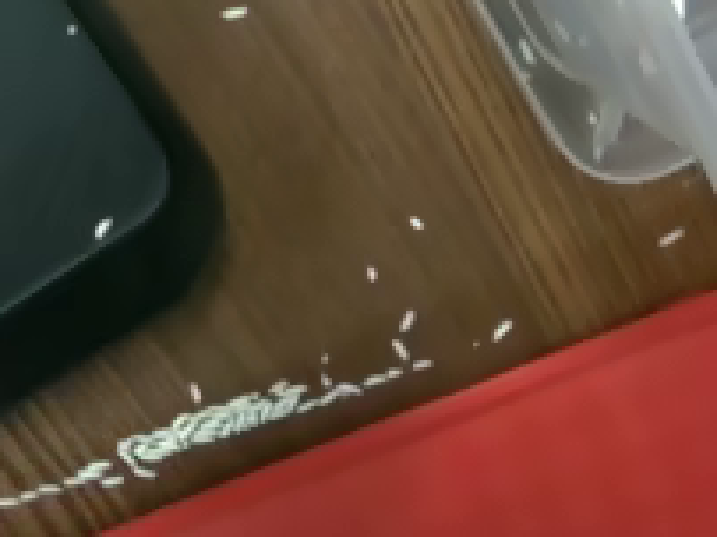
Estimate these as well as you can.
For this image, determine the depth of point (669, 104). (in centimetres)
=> 19.3 centimetres
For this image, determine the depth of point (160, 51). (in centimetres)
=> 26.5 centimetres
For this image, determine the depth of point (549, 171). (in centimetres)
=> 29.2 centimetres
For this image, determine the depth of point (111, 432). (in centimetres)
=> 29.1 centimetres
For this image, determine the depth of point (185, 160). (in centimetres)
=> 27.2 centimetres
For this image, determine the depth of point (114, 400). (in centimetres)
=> 28.9 centimetres
